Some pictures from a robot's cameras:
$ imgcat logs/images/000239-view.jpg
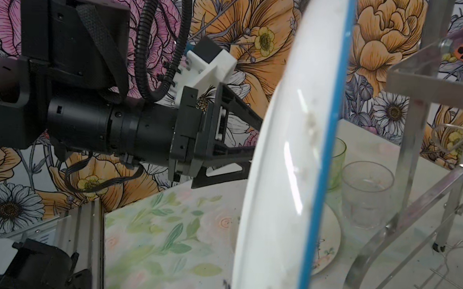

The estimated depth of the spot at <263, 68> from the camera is 70.6cm.
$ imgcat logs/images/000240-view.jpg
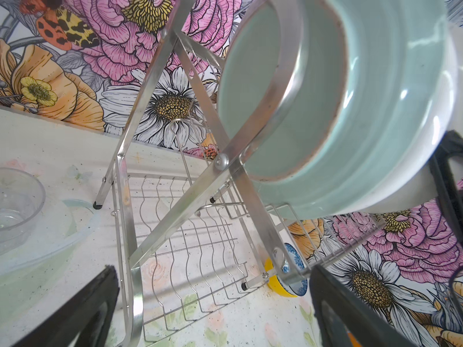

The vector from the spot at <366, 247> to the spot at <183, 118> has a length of 70.6cm.
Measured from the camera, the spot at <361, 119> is 11.5cm away.
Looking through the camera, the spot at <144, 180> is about 47.3cm away.
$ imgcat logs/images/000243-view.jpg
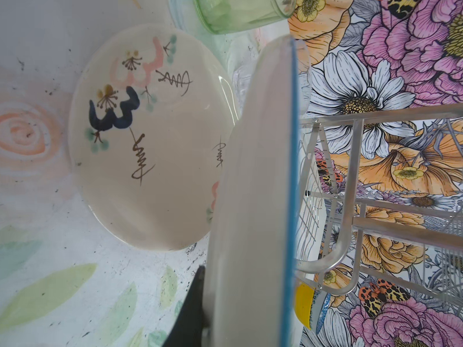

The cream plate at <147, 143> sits 17.4cm from the camera.
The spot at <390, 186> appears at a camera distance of 68.6cm.
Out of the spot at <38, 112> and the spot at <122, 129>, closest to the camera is the spot at <38, 112>.
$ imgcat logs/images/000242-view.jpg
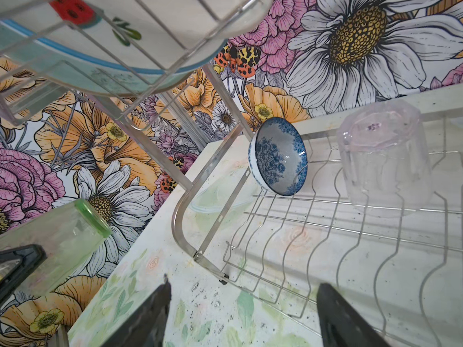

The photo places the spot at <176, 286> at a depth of 39.9cm.
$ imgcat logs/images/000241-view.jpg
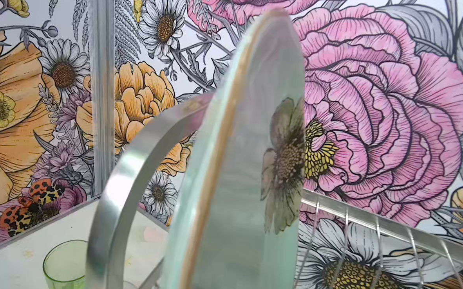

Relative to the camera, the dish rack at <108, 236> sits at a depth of 9.9cm.
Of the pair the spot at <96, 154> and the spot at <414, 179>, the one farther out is the spot at <96, 154>.
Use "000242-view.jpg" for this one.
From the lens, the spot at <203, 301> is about 33.6cm away.
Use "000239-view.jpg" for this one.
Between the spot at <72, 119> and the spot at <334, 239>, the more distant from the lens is the spot at <334, 239>.
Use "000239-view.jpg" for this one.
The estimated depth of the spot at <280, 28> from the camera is 67.9cm.
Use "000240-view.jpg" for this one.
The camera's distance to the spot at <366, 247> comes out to 69.0cm.
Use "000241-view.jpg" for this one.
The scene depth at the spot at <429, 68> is 35.9cm.
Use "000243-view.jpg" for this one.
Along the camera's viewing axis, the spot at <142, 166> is 17.4cm out.
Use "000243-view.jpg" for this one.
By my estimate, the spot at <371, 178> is 69.5cm from the camera.
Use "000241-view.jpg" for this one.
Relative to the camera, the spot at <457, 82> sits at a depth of 35.1cm.
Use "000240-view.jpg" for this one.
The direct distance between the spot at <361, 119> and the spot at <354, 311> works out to 8.9cm.
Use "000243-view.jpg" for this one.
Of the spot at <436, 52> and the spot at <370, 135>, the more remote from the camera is the spot at <370, 135>.
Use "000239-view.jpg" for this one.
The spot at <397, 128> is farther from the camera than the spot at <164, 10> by 10.1cm.
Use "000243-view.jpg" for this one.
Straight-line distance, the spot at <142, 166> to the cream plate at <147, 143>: 2.0cm.
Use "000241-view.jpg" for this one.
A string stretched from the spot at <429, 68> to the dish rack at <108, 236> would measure 40.0cm.
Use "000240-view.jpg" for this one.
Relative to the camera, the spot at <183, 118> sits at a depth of 56.2cm.
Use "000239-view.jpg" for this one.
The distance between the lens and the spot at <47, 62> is 21.6cm.
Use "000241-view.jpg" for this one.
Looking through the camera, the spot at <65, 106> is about 56.5cm away.
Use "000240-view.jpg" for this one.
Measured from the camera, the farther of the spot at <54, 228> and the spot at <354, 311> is the spot at <54, 228>.
